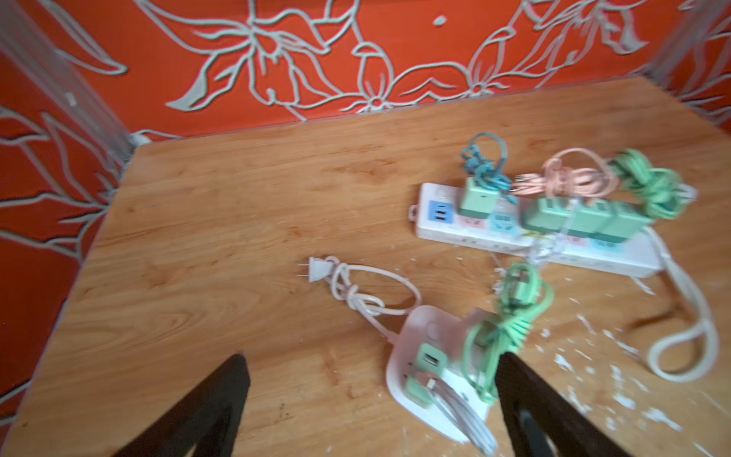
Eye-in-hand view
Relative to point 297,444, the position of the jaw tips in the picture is higher.
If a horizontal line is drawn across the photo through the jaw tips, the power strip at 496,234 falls above it.
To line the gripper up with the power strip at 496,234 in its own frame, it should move 169 mm to the right and 80 mm down.
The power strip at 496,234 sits 340 mm from the camera.
